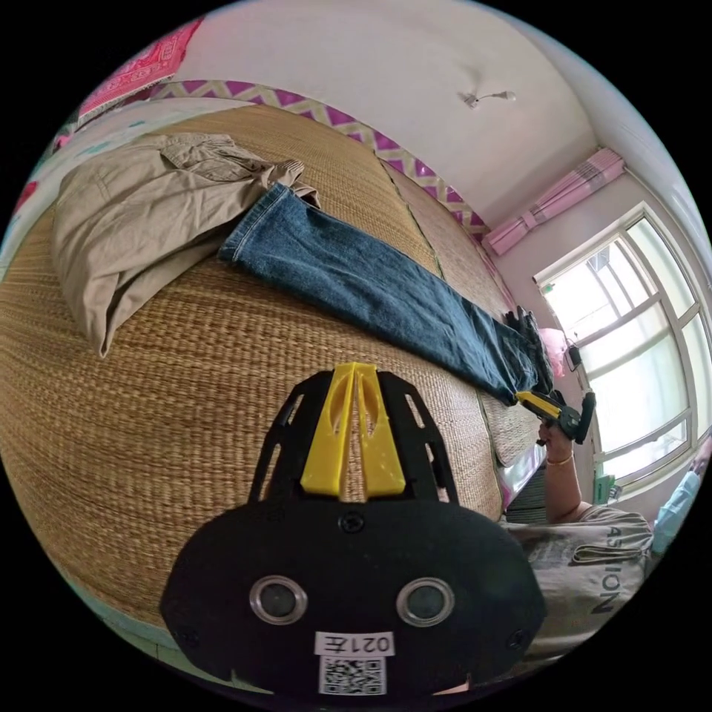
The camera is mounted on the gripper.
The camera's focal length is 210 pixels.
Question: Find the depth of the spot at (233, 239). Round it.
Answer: about 0.23 m

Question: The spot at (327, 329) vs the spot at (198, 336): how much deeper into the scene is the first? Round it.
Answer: about 0.12 m

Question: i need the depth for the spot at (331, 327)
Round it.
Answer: about 0.33 m

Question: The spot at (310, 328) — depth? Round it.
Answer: about 0.31 m

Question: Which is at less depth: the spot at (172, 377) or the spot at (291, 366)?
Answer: the spot at (172, 377)

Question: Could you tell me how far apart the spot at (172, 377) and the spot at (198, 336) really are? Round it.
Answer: about 0.06 m

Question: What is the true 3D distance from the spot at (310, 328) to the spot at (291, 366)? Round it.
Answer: about 0.07 m

